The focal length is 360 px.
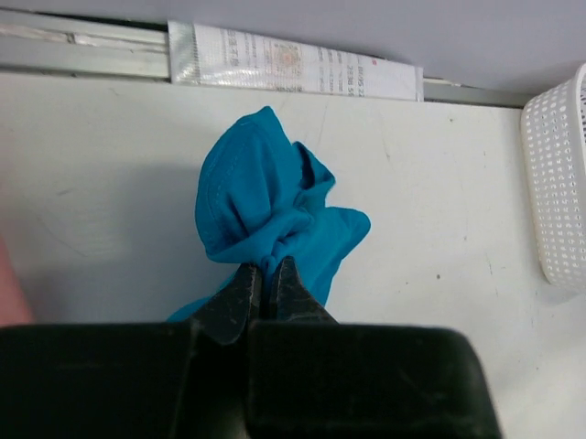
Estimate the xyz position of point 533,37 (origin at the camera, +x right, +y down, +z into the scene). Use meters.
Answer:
(0.280, -0.211, 0.402)

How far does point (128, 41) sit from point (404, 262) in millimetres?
347

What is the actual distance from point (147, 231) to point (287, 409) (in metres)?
0.265

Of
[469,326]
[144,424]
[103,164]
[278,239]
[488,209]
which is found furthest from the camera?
[488,209]

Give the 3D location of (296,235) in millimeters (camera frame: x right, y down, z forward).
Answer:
(4, 5, 149)

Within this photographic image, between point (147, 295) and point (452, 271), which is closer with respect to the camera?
point (147, 295)

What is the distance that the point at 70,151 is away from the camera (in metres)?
0.251

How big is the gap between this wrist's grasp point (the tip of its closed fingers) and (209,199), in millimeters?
38

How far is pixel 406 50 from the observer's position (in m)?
0.406

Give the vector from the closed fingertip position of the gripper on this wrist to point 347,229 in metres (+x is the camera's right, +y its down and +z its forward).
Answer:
(0.034, -0.014, 0.018)

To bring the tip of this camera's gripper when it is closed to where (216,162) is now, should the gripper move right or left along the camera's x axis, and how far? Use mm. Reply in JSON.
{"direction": "left", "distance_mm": 21}

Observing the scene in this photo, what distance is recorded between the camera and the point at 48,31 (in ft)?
0.849

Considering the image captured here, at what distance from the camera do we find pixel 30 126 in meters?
0.241

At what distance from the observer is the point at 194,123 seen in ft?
0.975

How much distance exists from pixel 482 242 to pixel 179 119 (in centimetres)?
41.8

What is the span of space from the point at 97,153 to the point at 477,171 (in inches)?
18.19

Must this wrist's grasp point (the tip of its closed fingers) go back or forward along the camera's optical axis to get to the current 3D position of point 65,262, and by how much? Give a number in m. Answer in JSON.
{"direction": "forward", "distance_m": 0.096}

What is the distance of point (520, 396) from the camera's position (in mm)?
511

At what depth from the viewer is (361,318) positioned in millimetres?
373

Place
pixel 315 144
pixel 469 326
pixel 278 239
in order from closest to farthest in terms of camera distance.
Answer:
pixel 278 239, pixel 315 144, pixel 469 326

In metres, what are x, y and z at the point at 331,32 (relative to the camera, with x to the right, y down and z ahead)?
(0.045, -0.188, 0.351)

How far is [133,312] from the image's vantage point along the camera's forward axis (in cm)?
26.5

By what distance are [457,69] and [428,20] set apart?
0.504ft

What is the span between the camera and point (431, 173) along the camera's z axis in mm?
442

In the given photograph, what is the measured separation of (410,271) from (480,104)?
0.296m

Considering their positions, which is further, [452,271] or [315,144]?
[452,271]

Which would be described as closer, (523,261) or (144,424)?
(144,424)
